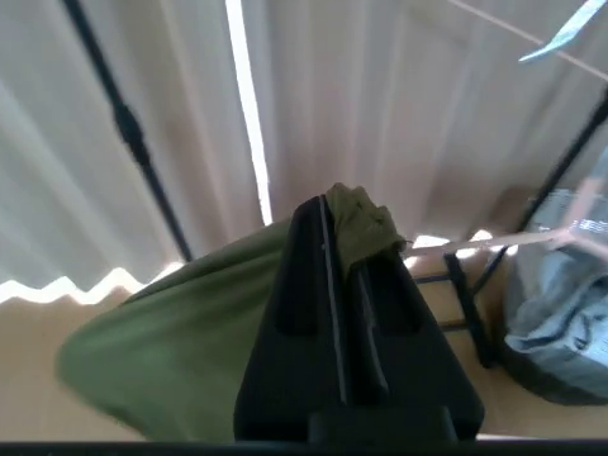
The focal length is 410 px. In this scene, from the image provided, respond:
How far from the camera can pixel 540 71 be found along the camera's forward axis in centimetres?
80.7

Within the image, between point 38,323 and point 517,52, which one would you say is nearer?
point 517,52

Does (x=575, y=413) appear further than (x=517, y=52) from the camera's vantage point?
Yes

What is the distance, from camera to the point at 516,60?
2.569 ft

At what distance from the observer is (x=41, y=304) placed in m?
1.324

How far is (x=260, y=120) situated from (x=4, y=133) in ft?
1.636

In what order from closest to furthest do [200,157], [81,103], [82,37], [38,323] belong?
[82,37] → [81,103] → [200,157] → [38,323]

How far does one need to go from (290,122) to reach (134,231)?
0.543 m

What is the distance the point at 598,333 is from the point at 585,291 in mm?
81

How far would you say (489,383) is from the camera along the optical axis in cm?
115.1

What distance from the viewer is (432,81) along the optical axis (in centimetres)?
79.0

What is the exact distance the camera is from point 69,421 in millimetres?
1146

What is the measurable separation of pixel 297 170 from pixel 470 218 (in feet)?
1.901

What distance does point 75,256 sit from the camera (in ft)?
3.891

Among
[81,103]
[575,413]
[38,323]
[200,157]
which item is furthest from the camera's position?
[38,323]

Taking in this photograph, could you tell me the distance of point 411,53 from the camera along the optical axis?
29.24 inches

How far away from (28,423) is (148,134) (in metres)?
0.929

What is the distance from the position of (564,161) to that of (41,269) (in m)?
1.356

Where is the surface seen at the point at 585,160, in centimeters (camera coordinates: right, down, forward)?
(70.3, -17.0, 104.1)

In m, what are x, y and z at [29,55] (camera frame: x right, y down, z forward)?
(-0.435, -0.274, 0.649)

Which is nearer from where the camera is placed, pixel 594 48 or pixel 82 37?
pixel 82 37

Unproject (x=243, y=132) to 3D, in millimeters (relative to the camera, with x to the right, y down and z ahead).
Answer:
(-122, -192, 831)

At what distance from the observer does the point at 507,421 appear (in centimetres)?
110.2
